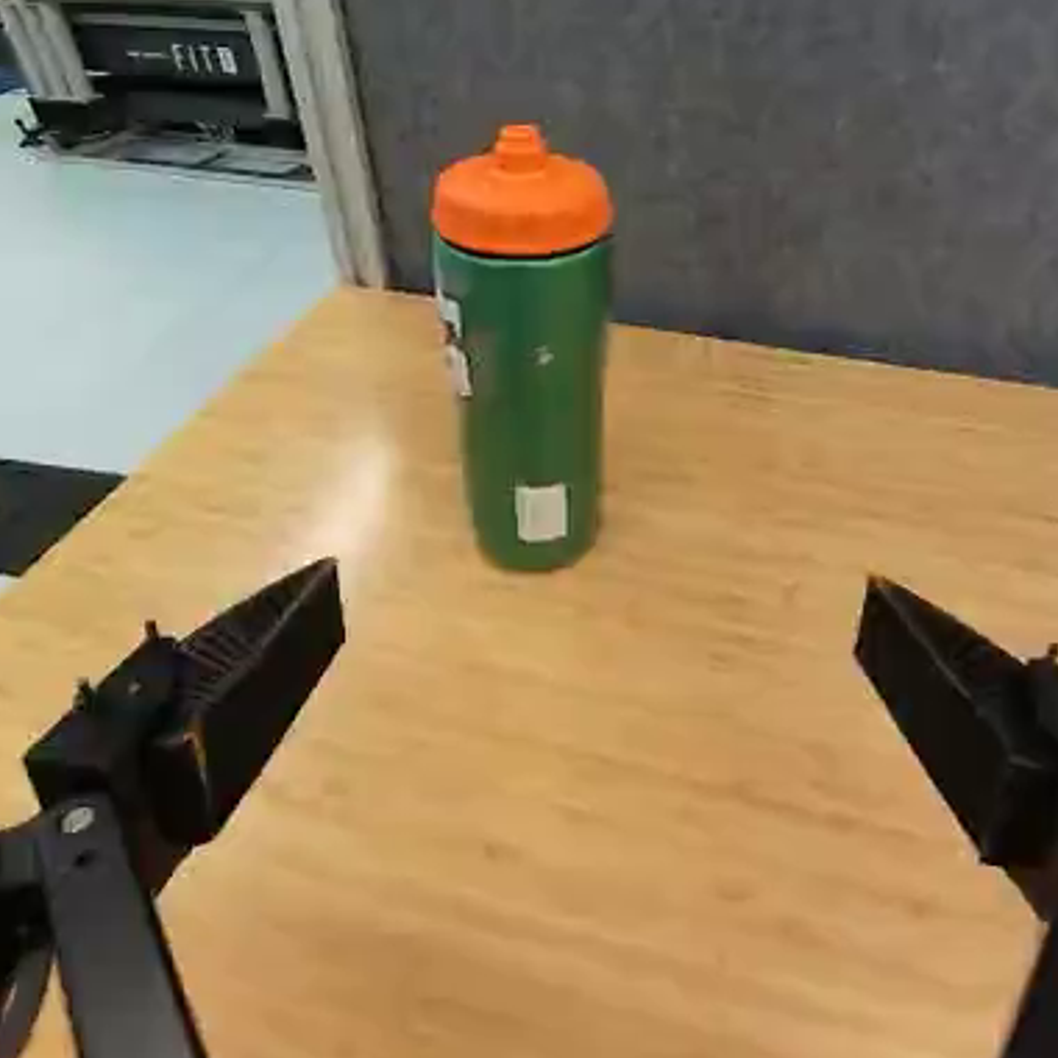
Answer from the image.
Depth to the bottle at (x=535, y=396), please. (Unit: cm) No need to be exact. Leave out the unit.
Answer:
28
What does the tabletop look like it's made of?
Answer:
Light-coloured wood
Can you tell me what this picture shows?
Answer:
A green bottle with an orange lid stands on a wooden-looking table in front of a grey panel, with two black gripper jaws in the foreground.
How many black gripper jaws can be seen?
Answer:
Two
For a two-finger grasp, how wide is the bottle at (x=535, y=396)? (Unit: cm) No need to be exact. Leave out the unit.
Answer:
7
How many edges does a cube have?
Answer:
A cube has 12 edges.
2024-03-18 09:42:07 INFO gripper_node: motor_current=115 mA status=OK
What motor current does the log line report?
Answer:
The log line reports a motor current of 115 mA.
